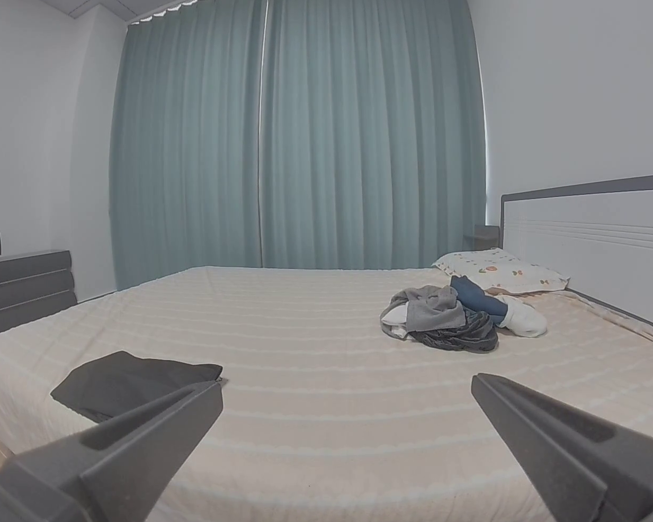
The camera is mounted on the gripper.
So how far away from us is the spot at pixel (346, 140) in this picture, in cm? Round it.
Estimated at 189 cm.

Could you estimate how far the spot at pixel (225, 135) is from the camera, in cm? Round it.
Its depth is about 201 cm.

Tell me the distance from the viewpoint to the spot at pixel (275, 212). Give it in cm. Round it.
I'd say 206 cm.

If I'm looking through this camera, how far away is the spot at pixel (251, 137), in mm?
The spot at pixel (251, 137) sits about 1984 mm away.

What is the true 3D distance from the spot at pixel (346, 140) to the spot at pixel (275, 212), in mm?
Just about 754 mm.

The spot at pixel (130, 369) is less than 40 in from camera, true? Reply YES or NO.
YES

